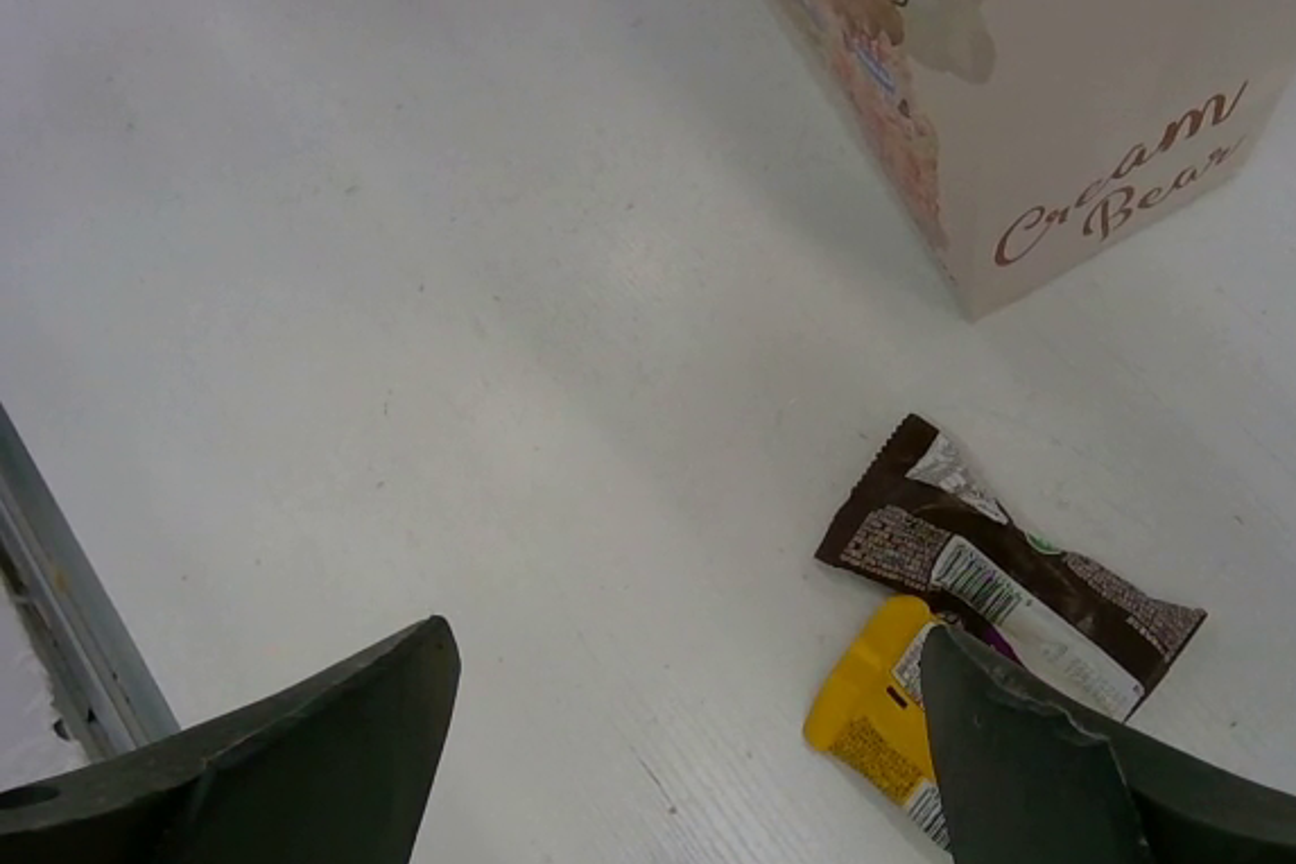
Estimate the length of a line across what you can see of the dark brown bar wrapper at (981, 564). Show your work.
Actual span ≈ 11.7 cm
Edge pixels: (859, 481), (1156, 684)
Apparent span = sqrt((1156 - 859)^2 + (684 - 481)^2) = 360 px
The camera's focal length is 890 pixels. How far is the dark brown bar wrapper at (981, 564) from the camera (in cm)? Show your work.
Depth = focal length * actual span / apparent span = 890 * 11.7 / 360 = 28.9 cm
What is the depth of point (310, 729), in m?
0.098
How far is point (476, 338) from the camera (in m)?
0.378
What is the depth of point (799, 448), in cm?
33.7
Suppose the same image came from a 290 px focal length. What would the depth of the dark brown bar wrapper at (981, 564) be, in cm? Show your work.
Depth = focal length * actual span / apparent span = 290 * 11.7 / 360 = 9.4 cm
